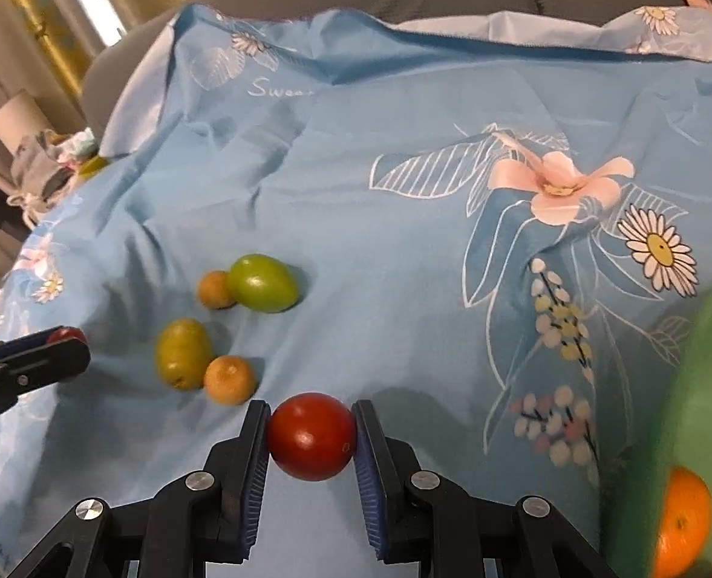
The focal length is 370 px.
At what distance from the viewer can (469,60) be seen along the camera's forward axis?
0.400 meters

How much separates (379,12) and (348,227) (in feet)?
1.155

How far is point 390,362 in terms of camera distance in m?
0.181

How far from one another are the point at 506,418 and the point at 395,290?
0.307 ft

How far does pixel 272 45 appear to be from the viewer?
0.386 m

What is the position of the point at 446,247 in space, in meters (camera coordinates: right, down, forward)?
(0.054, -0.025, 0.215)

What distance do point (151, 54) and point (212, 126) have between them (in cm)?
20.7

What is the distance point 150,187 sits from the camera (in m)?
0.373

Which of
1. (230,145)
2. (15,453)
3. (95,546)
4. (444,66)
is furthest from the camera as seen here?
(444,66)

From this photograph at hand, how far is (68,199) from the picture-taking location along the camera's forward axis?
0.452 meters

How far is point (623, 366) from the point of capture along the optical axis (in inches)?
5.66

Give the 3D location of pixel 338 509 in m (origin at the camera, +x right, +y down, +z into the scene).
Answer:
(-0.005, 0.094, 0.139)

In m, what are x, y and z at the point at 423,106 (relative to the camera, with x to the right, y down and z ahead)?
(0.071, -0.182, 0.337)

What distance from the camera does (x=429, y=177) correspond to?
0.760ft

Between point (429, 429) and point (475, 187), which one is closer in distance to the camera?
point (429, 429)

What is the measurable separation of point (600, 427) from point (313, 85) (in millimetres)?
489

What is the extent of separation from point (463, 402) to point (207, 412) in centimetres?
13.3

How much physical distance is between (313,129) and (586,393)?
33.2cm

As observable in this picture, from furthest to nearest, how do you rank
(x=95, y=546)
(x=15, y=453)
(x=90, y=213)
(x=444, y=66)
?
(x=444, y=66)
(x=90, y=213)
(x=15, y=453)
(x=95, y=546)

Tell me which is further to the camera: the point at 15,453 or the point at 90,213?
the point at 90,213

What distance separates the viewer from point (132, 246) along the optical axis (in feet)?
0.846

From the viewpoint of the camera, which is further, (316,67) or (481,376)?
(316,67)

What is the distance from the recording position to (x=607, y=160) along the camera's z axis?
223 mm
